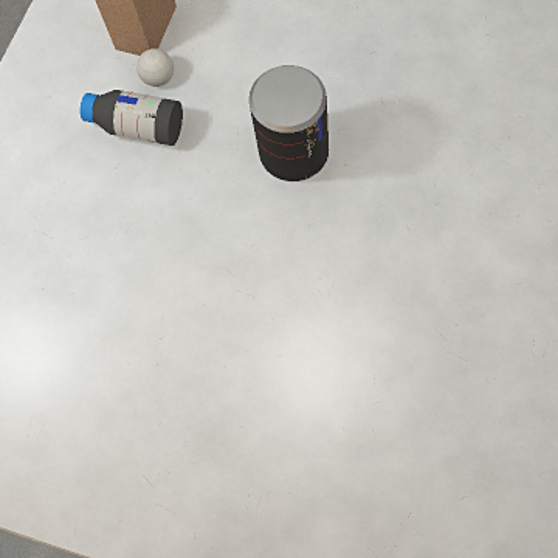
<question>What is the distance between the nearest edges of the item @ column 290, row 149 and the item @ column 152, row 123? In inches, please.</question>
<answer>Approx. 3.5 in.</answer>
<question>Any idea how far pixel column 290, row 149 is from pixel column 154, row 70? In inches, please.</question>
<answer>Approx. 7.6 in.</answer>
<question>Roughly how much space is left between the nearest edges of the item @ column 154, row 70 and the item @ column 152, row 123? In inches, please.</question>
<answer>Approx. 0.8 in.</answer>
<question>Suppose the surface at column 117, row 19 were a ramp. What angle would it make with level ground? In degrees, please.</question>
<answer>Approx. 90°.</answer>
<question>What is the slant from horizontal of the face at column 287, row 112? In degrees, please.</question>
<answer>Approx. 0°.</answer>
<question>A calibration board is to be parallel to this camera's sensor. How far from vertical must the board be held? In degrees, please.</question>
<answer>Approx. 69°.</answer>
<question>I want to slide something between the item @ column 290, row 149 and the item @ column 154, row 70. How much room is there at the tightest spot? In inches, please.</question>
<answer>Approx. 4.7 in.</answer>
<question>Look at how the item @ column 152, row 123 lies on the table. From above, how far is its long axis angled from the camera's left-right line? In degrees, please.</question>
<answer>Approx. 13°.</answer>
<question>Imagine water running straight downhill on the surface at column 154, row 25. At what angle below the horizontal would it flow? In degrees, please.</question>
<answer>Approx. 90°.</answer>
